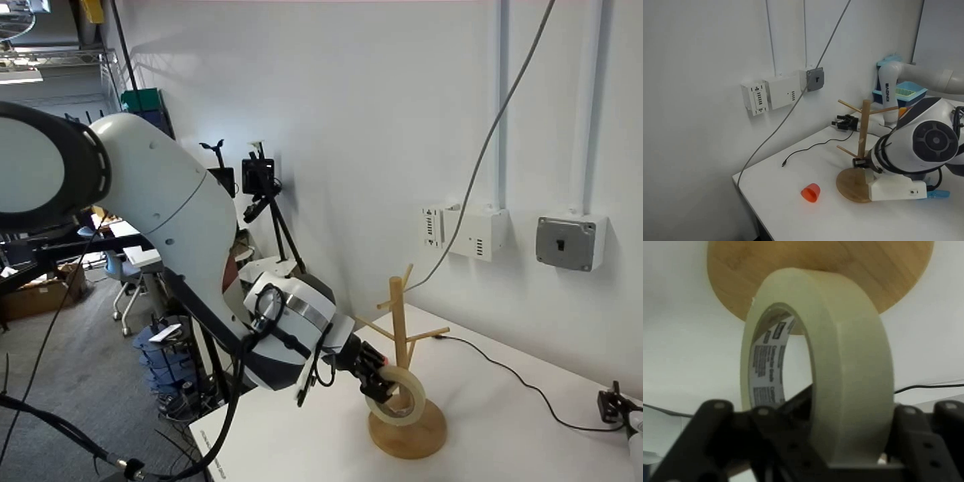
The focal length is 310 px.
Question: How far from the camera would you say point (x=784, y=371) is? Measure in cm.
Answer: 42.2 cm

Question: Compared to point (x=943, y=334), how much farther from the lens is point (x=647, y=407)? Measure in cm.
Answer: 11.6 cm

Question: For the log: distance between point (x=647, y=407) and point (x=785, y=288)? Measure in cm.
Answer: 42.9 cm

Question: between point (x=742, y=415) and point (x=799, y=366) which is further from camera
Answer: point (x=799, y=366)

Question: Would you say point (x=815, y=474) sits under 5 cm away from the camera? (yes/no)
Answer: no

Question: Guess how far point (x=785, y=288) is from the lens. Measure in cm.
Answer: 15.9 cm

